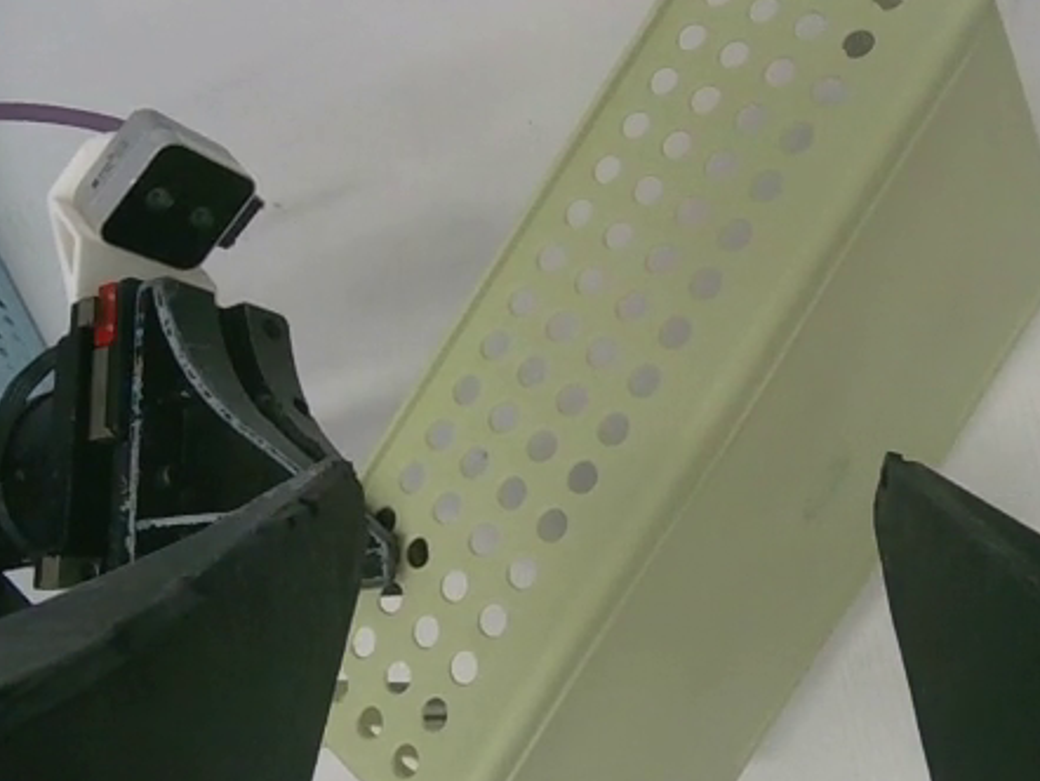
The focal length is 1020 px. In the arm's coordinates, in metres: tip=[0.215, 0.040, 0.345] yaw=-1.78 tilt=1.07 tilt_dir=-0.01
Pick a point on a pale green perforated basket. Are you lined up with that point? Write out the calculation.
Pale green perforated basket: pixel (782, 262)
Going straight down, the gripper lands at: (827, 477)
Offset right in the picture ≈ 0.003 m
Offset up in the picture ≈ 0.053 m
Picture right, in the arm's axes = (cos(yaw), sin(yaw)) = (cos(-1.78), sin(-1.78)) = (-0.208, -0.978)
Picture up, in the arm's axes = (-sin(yaw), cos(yaw)) = (0.978, -0.208)
Move = offset right * picture right + offset up * picture up = 0.003 * (-0.208, -0.978) + 0.053 * (0.978, -0.208) = (0.051, -0.014) m
Goal = tip + move = (0.215, 0.040) + (0.051, -0.014) = (0.266, 0.026) m
Distance to move = sqrt(0.051^2 + (-0.014)^2) = 0.053 m
Lined up (within 0.02 m)? 0.053 >= 0.02, so no
